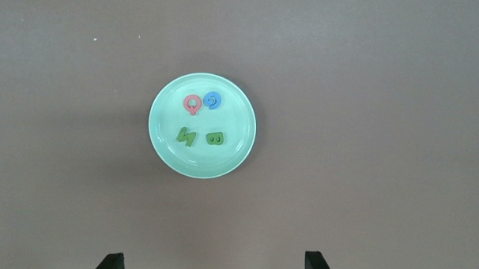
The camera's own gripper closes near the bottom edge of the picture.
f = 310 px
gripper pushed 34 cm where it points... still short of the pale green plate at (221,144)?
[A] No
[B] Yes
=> B
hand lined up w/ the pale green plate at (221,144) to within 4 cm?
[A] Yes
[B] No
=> A
